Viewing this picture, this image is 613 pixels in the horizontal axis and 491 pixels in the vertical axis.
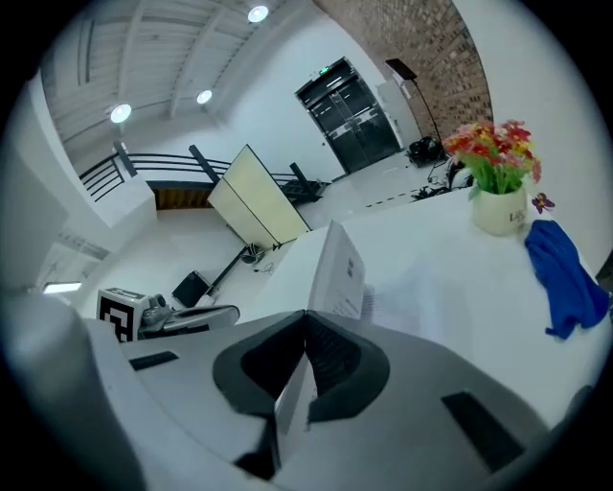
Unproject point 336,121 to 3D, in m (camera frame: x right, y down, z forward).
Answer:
(0.931, -3.758, 3.701)

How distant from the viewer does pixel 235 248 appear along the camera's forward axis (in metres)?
4.411

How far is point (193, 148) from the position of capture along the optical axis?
2719mm

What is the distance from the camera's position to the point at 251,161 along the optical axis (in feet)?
6.619

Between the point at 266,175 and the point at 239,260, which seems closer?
the point at 266,175

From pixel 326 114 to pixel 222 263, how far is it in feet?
18.499

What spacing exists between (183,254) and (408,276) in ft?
15.304

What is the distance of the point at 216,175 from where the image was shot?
3.171 m

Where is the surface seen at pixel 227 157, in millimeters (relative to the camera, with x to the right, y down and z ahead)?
(-2924, -3092, 4500)

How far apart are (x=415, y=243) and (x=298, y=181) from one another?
5032mm

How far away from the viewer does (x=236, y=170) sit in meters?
2.197

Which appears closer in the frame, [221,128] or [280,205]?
[280,205]

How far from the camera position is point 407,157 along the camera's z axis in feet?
9.244

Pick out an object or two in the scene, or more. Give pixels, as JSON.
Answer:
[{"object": "white paperback book", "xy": [340, 273]}, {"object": "white vase", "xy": [498, 214]}]

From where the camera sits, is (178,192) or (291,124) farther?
(291,124)

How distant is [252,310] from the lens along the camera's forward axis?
425 millimetres

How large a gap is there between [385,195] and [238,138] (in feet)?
19.609

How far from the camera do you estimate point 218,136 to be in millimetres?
4345
